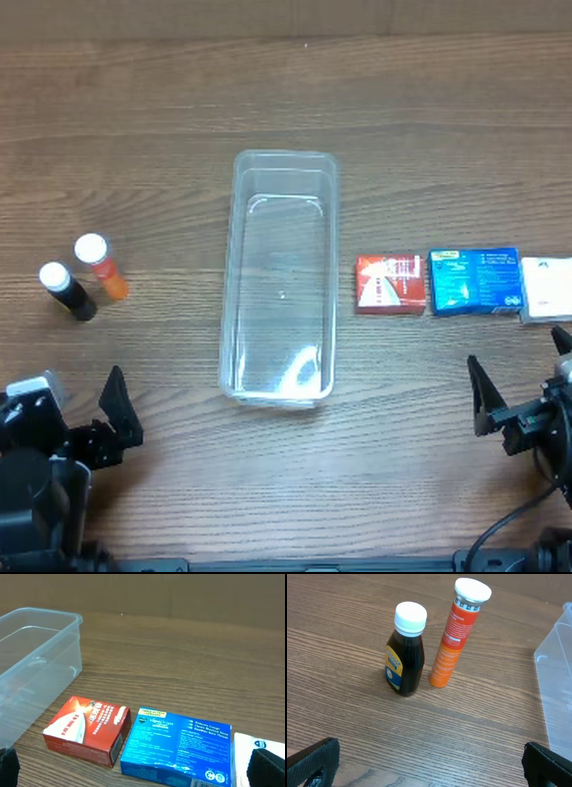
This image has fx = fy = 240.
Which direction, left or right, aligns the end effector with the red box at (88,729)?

left

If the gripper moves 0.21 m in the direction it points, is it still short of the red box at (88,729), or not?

no

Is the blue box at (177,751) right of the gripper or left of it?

right

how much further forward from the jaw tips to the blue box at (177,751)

about 0.127 m

